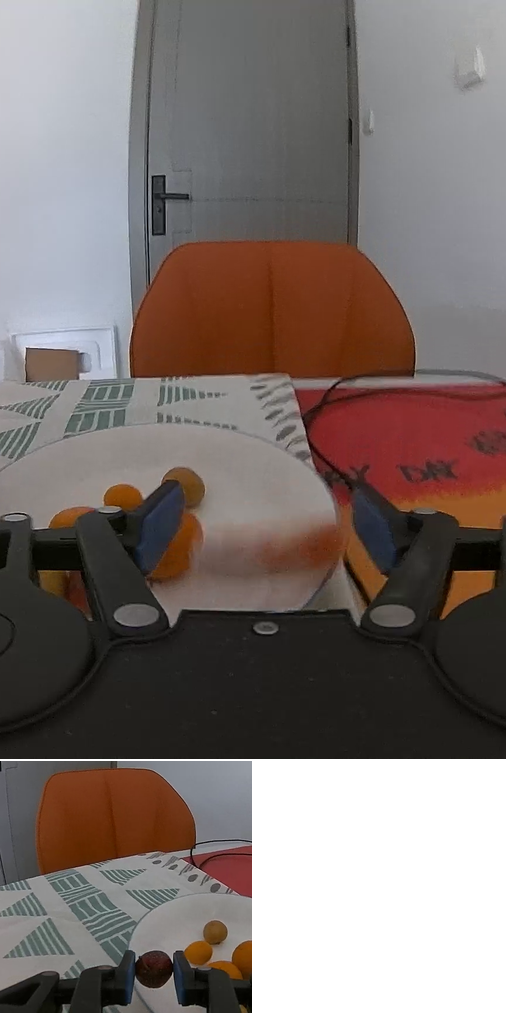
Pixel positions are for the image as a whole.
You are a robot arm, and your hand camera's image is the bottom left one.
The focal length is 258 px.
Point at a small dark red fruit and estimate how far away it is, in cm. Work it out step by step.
Pixel: (154, 968)
Opposite edges: (154, 950), (154, 988)
Size in the image = 988 - 950 = 38 px
True size ≈ 2.0 cm
Depth = focal length * true size / size in the image = 258 * 2.0 / 38 = 13.6 cm
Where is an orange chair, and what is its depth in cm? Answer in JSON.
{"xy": [113, 817], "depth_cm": 71.1}
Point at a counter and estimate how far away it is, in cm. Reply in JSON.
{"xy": [19, 927], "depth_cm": 28.1}
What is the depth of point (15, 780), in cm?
121.6
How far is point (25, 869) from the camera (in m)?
1.497
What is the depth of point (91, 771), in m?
0.662
